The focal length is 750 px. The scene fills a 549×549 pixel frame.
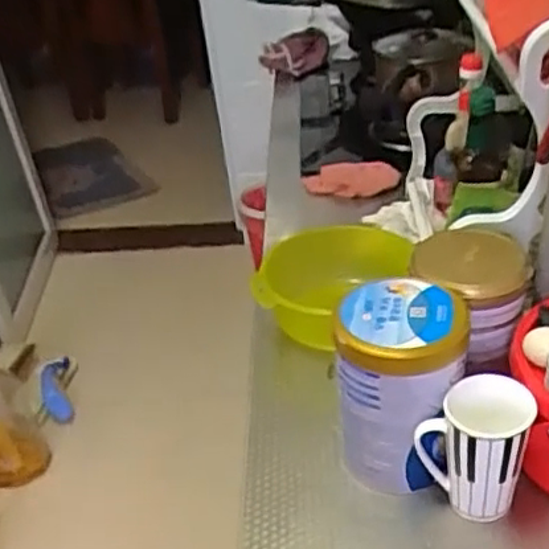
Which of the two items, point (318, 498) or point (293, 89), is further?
point (293, 89)

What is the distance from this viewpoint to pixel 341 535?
2.379 ft

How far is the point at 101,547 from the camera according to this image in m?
1.867

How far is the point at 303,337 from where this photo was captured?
960 millimetres

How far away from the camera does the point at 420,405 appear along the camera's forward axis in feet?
2.282

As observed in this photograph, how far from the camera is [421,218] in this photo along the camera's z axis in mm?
1251

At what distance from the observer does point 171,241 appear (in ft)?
9.615

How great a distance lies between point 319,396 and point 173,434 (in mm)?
1142

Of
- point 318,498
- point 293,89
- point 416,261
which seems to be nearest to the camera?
point 318,498

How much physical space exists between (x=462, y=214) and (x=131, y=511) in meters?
1.329

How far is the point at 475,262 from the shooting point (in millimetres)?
798

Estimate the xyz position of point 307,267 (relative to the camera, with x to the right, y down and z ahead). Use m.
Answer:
(0.047, -0.007, 1.044)

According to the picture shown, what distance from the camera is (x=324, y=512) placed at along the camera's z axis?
0.748 meters

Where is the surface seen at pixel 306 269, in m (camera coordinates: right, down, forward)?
(0.045, -0.005, 1.044)

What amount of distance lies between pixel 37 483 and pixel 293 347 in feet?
4.092

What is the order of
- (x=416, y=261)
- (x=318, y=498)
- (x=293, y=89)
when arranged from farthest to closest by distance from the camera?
1. (x=293, y=89)
2. (x=416, y=261)
3. (x=318, y=498)

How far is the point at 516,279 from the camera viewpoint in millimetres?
763

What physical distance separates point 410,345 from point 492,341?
161 millimetres

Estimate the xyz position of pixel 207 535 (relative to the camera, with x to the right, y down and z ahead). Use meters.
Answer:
(-0.169, 0.651, 1.848)

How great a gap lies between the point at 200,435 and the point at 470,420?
4.723 feet

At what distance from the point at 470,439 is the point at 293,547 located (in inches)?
8.31
